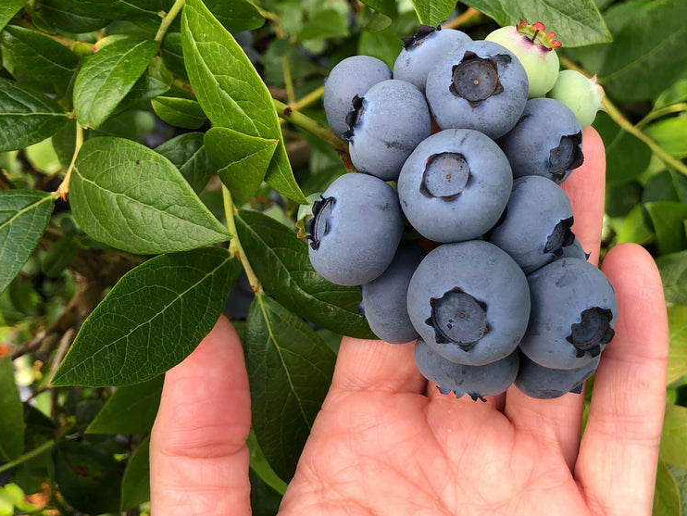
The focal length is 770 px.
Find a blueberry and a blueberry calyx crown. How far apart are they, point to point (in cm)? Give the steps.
Blueberry: at (469, 302), depth: about 12.5 cm
Blueberry calyx crown: at (458, 319), depth: about 12.6 cm
Gap in the image plane: about 0.3 cm
Depth gap = 12.6 - 12.5 = 0.1 cm
Straight-line distance = sqrt(gap in the image plane^2 + depth gap^2) = sqrt(0.3^2 + 0.1^2) = 0.3 cm
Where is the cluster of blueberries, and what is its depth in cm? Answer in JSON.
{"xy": [468, 211], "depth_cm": 12.6}
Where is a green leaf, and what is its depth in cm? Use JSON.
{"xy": [232, 88], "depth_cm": 13.7}
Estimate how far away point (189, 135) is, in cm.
16.6
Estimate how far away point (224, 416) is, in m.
0.178
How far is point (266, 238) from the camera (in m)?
0.169
